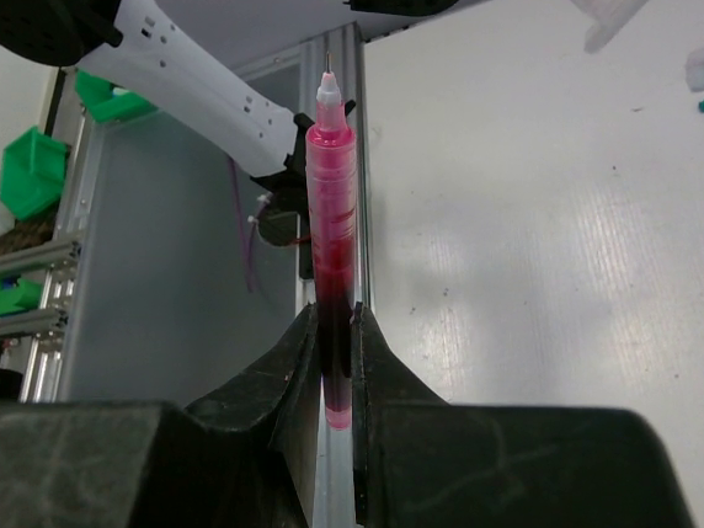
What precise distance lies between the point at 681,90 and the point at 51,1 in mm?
567

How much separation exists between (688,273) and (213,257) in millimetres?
562

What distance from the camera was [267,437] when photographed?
0.160ft

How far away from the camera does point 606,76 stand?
21.03 inches

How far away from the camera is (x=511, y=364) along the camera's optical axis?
48.1 cm

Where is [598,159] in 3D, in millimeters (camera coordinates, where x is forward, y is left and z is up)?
(509, -263, 112)

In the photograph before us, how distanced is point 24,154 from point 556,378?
1.17m

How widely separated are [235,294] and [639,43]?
22.42 inches

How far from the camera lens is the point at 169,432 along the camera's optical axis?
34 mm

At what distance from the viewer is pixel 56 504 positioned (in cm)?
3.1

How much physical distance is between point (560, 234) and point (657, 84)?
196 millimetres

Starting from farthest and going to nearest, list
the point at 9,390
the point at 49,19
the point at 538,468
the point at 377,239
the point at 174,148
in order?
the point at 9,390 > the point at 174,148 > the point at 377,239 > the point at 49,19 > the point at 538,468

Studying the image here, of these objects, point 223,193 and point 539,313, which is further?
point 223,193

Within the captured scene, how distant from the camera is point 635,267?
1.516 feet

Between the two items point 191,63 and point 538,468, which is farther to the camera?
point 191,63

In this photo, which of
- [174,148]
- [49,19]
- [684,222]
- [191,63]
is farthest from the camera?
[174,148]

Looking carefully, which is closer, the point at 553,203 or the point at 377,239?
the point at 553,203

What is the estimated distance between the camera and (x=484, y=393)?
1.585 ft

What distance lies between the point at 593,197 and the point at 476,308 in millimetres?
168

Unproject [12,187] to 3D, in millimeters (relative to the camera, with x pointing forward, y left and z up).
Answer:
(1064, 753, 170)

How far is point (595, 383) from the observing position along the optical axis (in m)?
0.45

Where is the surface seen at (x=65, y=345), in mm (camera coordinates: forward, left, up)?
(746, 443, -126)

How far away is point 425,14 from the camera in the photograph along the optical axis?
268 mm
